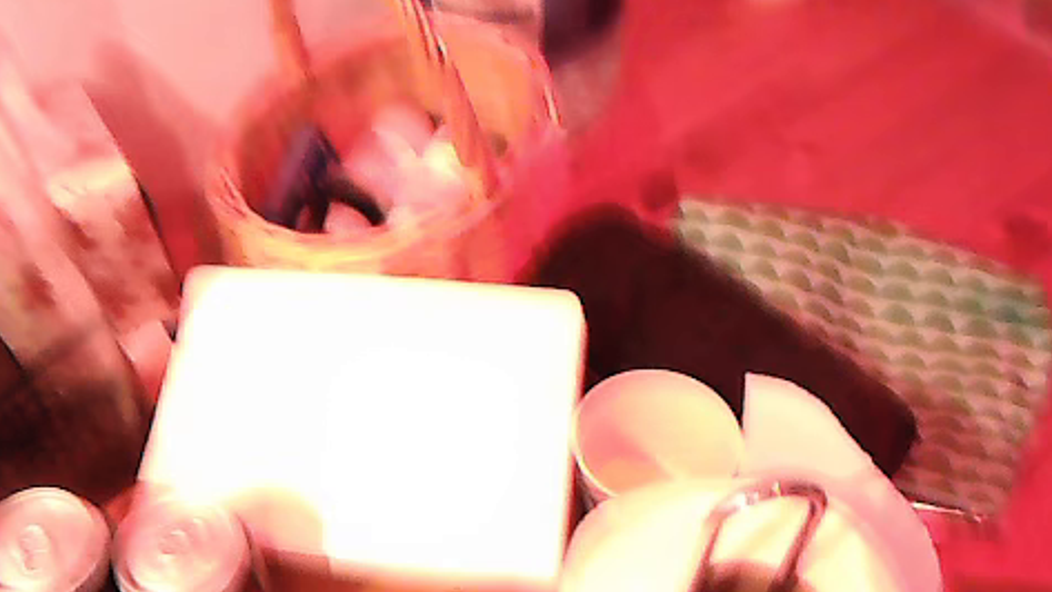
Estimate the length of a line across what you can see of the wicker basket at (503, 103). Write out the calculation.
Actual size ~ 17.4 cm
Edges: (281, 74), (559, 123)
Apparent size = sqrt((559 - 281)**2 + (123 - 74)**2) = 282 px
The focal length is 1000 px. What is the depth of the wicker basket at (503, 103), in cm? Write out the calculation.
Depth = focal length * actual size / apparent size = 1000 * 17.4 / 282 = 61.7 cm
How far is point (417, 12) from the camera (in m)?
0.458
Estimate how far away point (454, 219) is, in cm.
53.7
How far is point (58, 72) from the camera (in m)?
0.619
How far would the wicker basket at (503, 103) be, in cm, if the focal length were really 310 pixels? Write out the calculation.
Depth = focal length * actual size / apparent size = 310 * 17.4 / 282 = 19.1 cm
